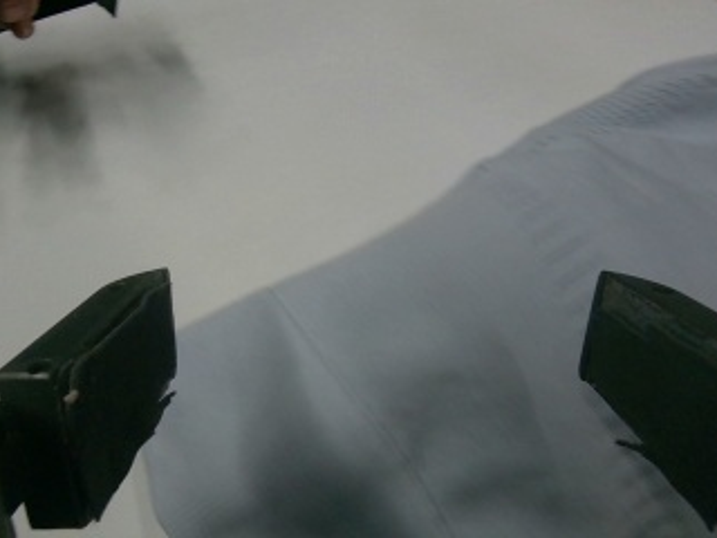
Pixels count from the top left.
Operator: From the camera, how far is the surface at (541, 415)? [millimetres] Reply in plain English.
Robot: 157 mm.
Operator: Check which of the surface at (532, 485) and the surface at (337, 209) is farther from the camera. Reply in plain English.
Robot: The surface at (337, 209) lies farther out.
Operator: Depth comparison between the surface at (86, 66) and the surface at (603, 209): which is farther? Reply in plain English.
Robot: The surface at (86, 66) is the farther one.
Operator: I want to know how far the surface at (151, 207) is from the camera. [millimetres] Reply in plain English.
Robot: The depth is 256 mm.
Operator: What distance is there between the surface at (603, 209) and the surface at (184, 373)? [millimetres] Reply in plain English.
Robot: The distance is about 180 mm.
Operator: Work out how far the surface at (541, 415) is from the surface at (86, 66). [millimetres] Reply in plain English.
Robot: Looks like 405 mm.
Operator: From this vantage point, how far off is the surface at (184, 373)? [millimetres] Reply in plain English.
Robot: The camera is 185 mm from the surface at (184, 373).
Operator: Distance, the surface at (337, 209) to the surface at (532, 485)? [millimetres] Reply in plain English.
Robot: My estimate is 148 mm.
